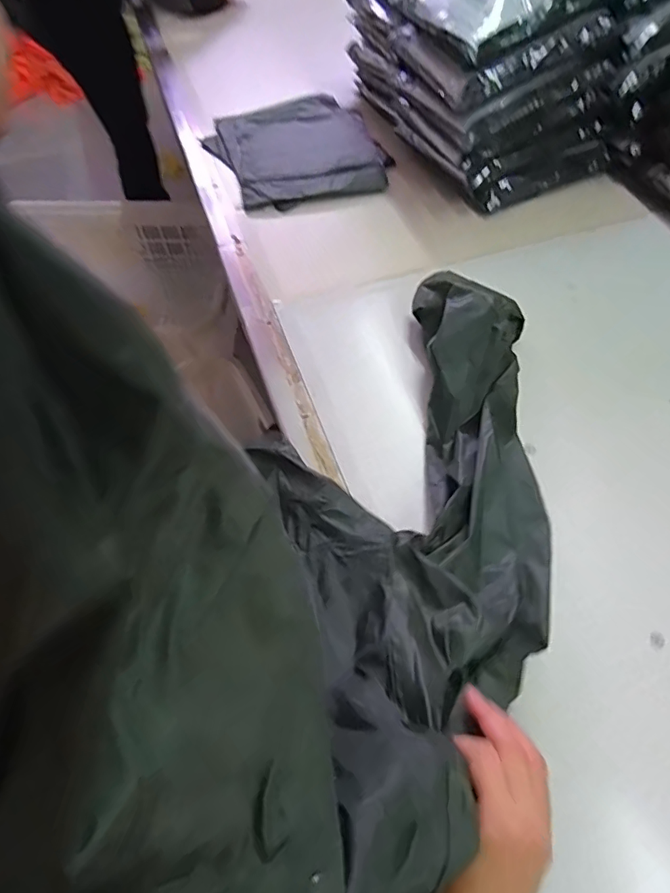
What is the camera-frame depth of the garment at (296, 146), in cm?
102.6
